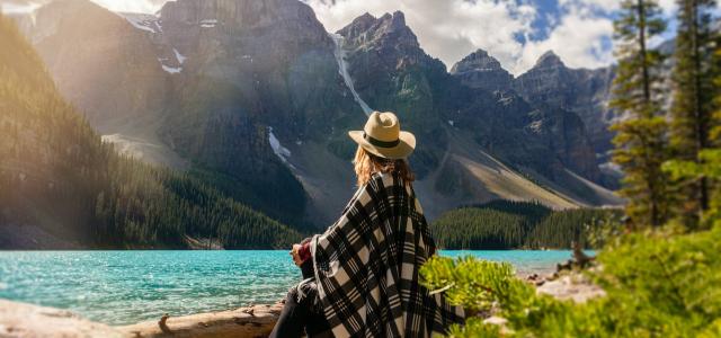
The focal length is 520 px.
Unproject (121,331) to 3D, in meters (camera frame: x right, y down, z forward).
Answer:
(-2.78, 1.89, 6.04)

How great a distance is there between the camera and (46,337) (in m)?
4.91

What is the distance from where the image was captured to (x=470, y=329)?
105 cm

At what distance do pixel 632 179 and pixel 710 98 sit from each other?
9.36 m

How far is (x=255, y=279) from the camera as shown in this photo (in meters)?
29.9

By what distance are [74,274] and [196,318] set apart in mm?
21645

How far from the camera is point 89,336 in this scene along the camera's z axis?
5.36 metres

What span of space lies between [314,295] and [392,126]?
67.0 inches

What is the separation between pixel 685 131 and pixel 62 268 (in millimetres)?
30699

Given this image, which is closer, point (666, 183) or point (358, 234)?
point (358, 234)

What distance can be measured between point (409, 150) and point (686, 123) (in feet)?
56.6

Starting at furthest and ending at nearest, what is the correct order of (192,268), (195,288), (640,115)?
(192,268), (195,288), (640,115)

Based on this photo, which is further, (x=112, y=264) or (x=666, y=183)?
(x=112, y=264)

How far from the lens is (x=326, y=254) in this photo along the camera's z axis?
464 cm

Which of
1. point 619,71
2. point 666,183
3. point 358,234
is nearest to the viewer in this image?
point 358,234

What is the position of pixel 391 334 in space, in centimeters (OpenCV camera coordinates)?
(26, 137, 434)

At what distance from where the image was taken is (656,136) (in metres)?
13.3

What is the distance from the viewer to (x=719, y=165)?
143cm

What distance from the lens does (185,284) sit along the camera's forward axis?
25797 millimetres

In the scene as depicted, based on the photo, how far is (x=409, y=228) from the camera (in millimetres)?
4633

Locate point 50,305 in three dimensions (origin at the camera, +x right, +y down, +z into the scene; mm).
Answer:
(-3273, 1443, 5488)

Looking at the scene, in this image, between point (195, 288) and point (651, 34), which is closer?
point (651, 34)

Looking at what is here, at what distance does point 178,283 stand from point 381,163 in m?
23.7
